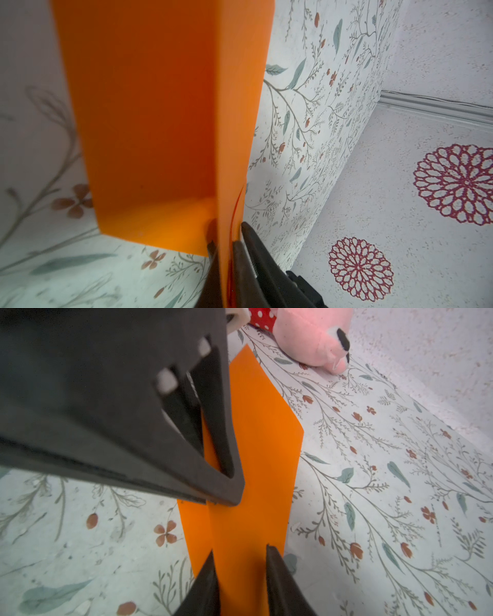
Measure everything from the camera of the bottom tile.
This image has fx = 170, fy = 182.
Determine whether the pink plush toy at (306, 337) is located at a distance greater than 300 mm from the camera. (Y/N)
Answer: N
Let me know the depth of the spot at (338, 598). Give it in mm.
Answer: Maybe 116 mm.
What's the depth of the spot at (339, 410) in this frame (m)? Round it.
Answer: About 0.23 m from the camera.
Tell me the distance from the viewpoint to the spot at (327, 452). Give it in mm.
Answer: 184 mm.
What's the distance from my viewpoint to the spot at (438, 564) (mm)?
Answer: Roughly 150 mm.
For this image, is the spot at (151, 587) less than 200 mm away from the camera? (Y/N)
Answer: Y
